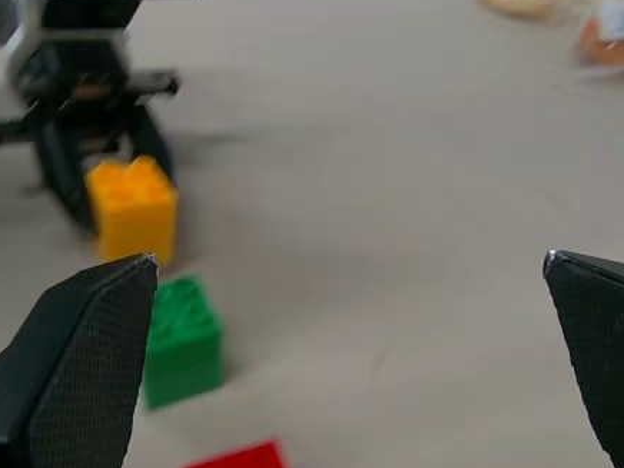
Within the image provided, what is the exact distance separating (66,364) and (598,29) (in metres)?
0.619

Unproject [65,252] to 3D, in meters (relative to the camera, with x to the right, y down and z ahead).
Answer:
(-0.123, 0.009, 0.279)

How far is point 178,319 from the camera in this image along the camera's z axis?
0.215 metres

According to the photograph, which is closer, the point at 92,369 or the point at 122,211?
the point at 92,369

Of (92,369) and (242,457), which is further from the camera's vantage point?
(242,457)

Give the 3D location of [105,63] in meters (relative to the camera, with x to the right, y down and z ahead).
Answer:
(-0.105, -0.087, 0.281)

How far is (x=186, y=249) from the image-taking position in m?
0.290

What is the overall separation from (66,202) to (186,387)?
0.372 ft

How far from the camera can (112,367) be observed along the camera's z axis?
0.078 metres

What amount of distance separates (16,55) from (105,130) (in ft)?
0.191

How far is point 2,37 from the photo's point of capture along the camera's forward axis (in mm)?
296

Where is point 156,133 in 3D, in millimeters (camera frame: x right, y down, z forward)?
(-87, -56, 312)

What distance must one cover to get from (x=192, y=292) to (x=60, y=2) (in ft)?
0.481

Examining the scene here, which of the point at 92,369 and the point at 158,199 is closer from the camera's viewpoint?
the point at 92,369

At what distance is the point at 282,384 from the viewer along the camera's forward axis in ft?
0.776

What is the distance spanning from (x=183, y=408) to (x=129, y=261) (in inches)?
5.81

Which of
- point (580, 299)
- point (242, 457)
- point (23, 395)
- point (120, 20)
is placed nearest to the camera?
point (23, 395)

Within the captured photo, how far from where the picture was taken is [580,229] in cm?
34.8

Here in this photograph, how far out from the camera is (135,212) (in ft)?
0.822

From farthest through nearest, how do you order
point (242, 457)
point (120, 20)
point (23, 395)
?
point (120, 20) → point (242, 457) → point (23, 395)

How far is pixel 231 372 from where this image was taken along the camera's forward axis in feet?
0.782

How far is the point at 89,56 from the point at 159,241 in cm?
10.2

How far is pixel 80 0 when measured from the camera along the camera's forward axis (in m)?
0.250
